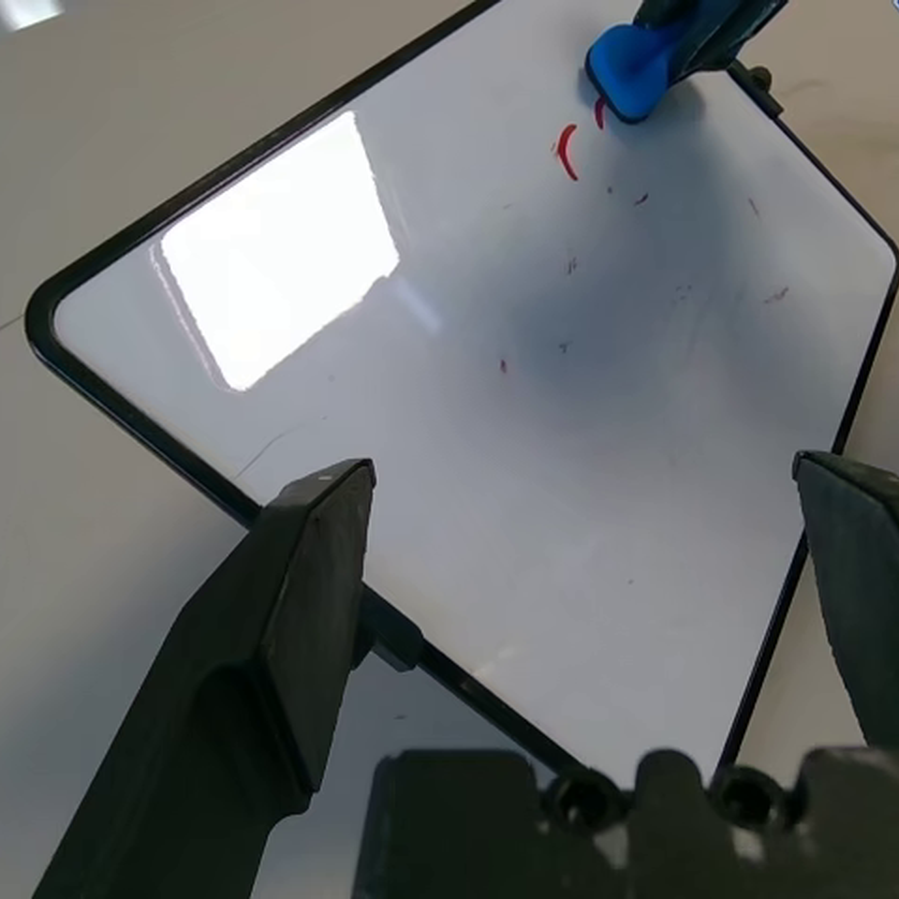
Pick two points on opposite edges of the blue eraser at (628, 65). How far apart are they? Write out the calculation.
Actual span ≈ 3.1 cm
Opposite edges: (589, 56), (669, 76)
Span in the image = √((669 - 589)² + (76 - 56)²) = 82 px
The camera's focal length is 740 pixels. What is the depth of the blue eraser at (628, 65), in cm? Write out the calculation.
Distance = focal length · actual span / span in the image = 740 · 3.1 / 82 = 28.0 cm
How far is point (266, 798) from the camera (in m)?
0.083
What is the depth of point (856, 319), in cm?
30.0
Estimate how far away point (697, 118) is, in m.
0.296
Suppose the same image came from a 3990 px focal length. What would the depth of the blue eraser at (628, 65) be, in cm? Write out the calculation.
Distance = focal length · actual span / span in the image = 3990 · 3.1 / 82 = 150.8 cm
